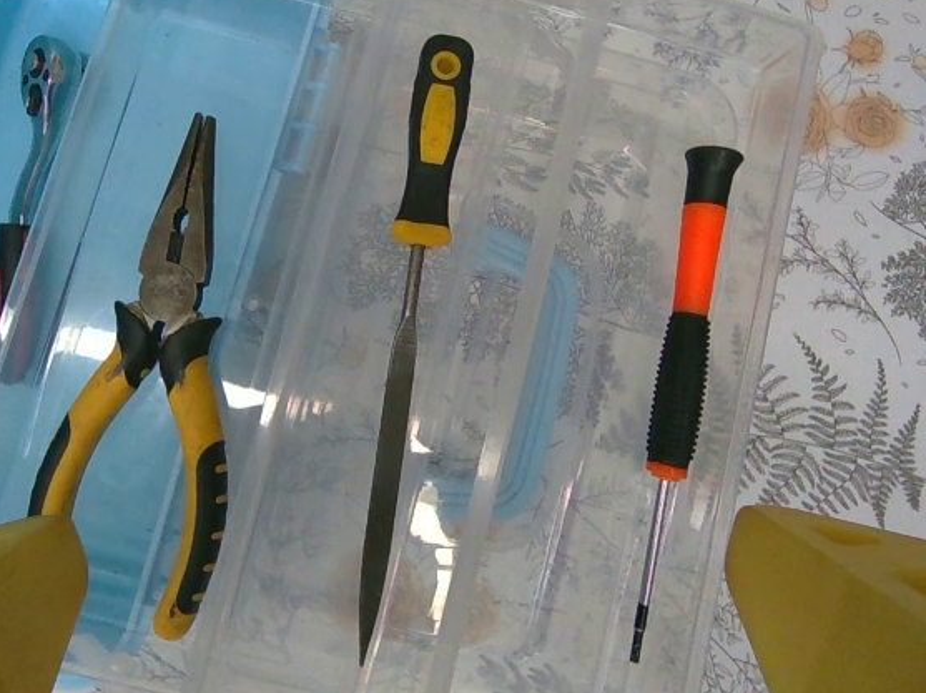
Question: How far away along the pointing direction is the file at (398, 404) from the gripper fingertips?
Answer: 3.1 inches

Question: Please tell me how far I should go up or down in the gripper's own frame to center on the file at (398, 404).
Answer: down 1.2 inches

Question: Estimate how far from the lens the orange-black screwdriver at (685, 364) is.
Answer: 7.1 inches

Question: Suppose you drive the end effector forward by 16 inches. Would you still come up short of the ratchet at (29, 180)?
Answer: nope

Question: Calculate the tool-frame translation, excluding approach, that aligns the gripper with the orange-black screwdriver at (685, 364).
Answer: right 3.1 inches, down 0.8 inches

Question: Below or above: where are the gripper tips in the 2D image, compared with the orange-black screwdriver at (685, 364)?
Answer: below

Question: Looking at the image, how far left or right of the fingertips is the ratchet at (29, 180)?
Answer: left 6.3 inches

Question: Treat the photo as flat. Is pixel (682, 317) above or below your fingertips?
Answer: above

